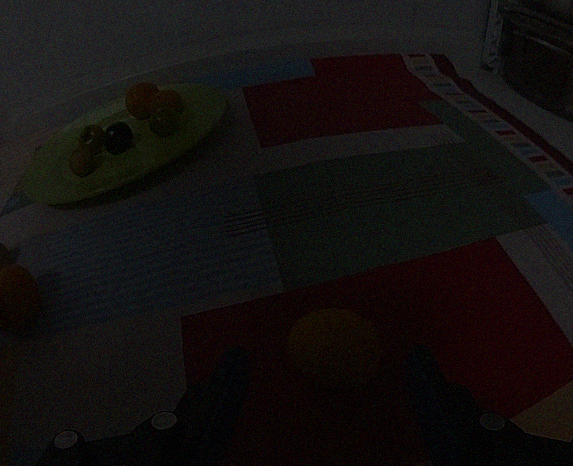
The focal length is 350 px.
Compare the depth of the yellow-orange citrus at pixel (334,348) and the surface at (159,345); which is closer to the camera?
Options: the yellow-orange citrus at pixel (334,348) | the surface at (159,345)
the yellow-orange citrus at pixel (334,348)
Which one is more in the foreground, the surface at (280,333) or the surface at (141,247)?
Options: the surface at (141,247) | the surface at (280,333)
the surface at (280,333)
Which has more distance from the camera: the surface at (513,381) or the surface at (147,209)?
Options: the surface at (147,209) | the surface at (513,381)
the surface at (147,209)
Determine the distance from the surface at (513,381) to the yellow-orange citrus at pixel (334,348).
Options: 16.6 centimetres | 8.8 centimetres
8.8 centimetres
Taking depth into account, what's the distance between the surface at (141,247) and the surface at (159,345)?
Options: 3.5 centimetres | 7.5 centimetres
7.5 centimetres
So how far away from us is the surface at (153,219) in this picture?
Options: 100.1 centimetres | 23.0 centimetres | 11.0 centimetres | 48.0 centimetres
23.0 centimetres
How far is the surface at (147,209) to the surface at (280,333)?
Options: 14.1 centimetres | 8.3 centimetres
14.1 centimetres
